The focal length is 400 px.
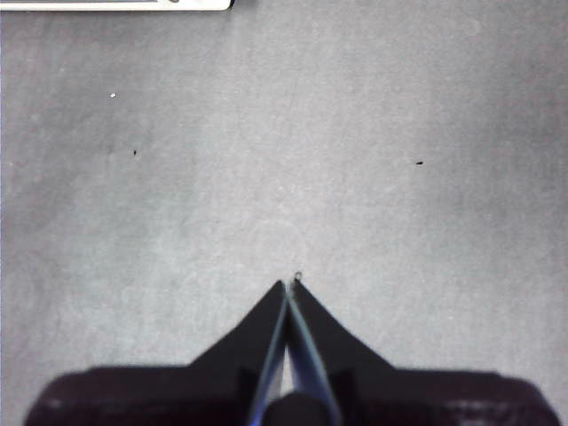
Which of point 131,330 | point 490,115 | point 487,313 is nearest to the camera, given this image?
point 487,313

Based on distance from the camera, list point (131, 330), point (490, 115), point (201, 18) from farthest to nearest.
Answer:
point (201, 18) → point (131, 330) → point (490, 115)

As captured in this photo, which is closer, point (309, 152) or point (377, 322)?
point (377, 322)

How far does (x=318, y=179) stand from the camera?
330mm

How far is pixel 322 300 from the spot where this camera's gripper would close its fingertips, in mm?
187

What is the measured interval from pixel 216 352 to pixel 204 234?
0.262 m

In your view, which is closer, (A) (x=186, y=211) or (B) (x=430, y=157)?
(B) (x=430, y=157)

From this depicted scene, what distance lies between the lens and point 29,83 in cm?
39.6

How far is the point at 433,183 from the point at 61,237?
324 millimetres

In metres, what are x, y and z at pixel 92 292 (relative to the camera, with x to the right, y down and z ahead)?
(-0.171, 0.070, 0.348)

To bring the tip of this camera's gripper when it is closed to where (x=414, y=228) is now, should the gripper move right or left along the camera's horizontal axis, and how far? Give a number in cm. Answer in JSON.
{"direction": "right", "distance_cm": 9.6}

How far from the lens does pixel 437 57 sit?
0.330 m

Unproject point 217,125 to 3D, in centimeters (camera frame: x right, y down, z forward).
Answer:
(-6.5, -7.6, 35.4)

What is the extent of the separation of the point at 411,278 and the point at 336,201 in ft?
0.272

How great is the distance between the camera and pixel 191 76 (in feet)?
1.203

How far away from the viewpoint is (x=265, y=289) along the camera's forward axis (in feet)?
1.060

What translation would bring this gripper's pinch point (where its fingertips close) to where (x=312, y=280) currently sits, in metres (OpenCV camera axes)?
(0.017, 0.029, 0.184)

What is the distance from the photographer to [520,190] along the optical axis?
0.302 m

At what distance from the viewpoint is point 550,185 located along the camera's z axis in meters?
0.299

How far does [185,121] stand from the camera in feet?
1.182

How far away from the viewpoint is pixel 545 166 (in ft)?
0.990

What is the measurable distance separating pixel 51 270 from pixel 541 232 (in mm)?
404

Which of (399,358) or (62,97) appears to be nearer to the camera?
(399,358)

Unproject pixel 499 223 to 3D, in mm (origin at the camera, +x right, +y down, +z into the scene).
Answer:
(156, 9, 301)

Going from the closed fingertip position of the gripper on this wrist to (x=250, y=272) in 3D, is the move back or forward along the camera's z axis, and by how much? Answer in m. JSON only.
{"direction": "forward", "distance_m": 0.194}

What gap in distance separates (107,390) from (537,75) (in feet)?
1.189

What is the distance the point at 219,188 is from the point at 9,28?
0.967ft
